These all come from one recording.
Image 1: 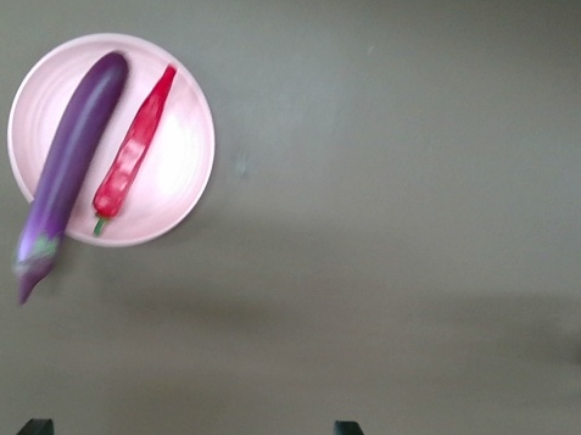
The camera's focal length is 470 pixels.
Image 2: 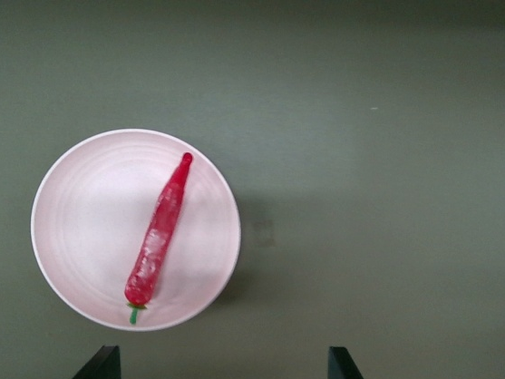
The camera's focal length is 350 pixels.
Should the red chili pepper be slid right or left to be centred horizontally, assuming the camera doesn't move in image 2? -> Right
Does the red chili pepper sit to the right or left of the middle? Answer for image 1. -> Left
